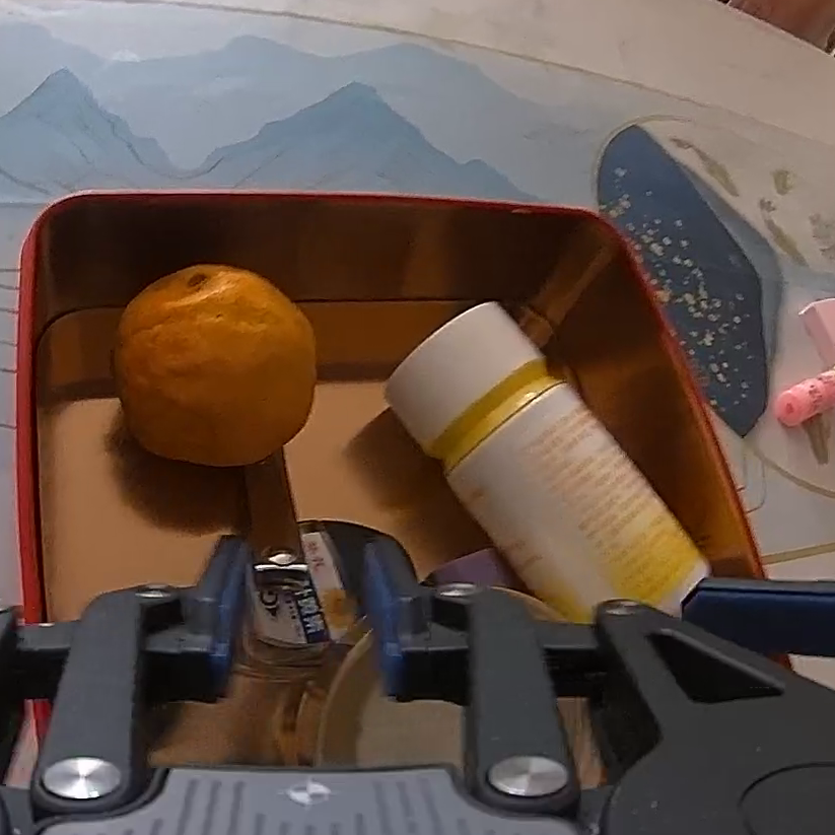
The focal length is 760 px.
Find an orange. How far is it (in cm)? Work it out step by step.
Location: (214, 374)
Opposite edges: (112, 361), (316, 369)
Span in pixels = √((316 − 112)² + (369 − 361)²) = 204 px
Physical span ≈ 5.2 cm
Depth = focal length × physical span ÷ span in pixels = 760 × 5.2 ÷ 204 = 19.4 cm
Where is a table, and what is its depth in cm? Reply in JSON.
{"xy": [275, 2], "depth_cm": 36.4}
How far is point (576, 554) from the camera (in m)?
0.186
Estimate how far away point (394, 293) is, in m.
0.250
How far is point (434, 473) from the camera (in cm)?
24.1
